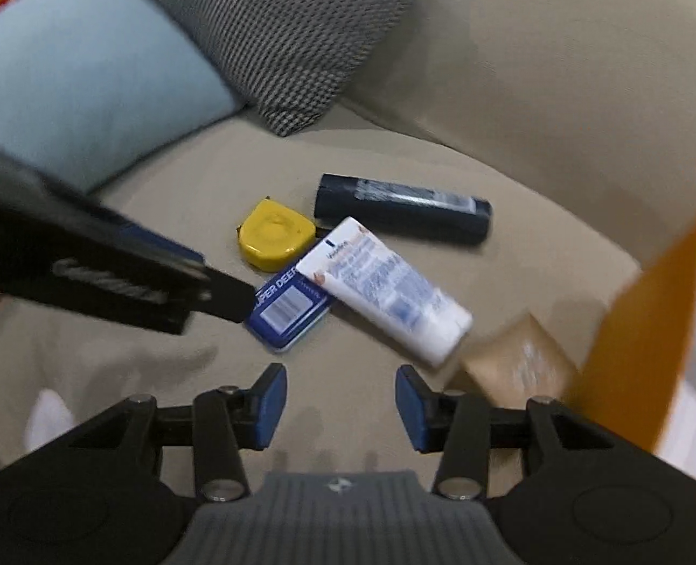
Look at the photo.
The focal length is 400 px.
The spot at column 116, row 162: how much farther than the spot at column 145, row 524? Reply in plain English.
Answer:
275 mm behind.
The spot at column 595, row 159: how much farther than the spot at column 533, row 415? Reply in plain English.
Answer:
216 mm behind.
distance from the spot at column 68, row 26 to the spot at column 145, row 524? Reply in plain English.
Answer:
Roughly 484 mm.
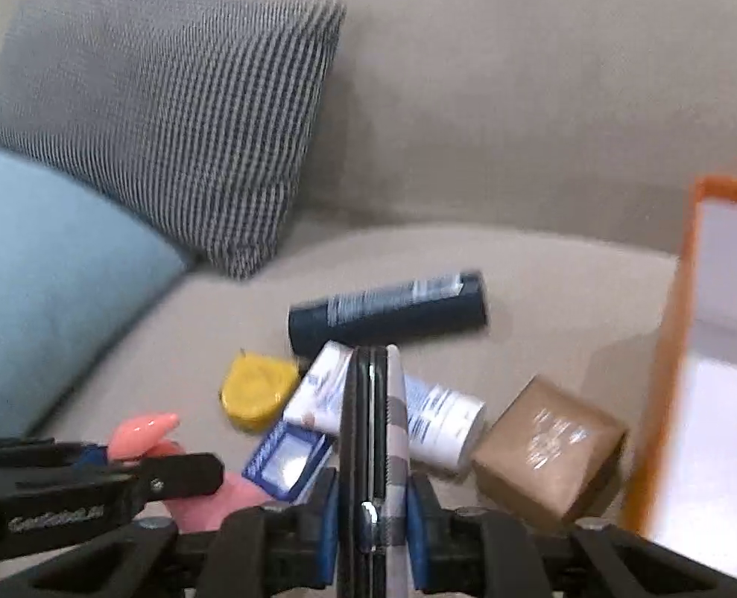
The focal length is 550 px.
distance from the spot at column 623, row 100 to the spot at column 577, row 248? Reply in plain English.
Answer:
Roughly 110 mm.
